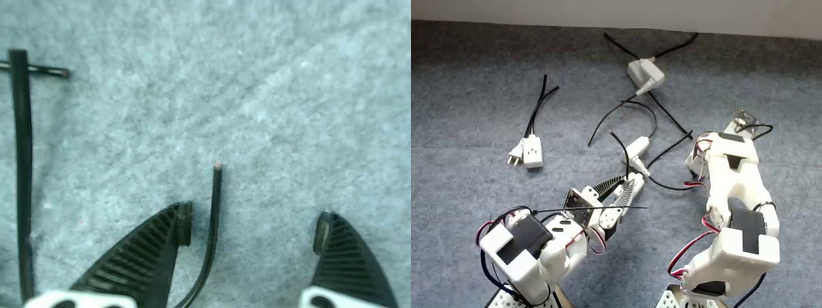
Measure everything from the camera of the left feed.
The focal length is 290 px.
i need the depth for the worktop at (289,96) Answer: 3.9 inches.
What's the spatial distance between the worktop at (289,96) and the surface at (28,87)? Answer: 3.5 inches.
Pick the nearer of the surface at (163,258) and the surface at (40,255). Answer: The surface at (163,258).
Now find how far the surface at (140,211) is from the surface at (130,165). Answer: 0.8 inches.
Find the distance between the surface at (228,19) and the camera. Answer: 3.7 inches.
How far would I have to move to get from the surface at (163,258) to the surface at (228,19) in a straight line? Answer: 3.1 inches.
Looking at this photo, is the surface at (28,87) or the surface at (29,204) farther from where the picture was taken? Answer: The surface at (29,204).
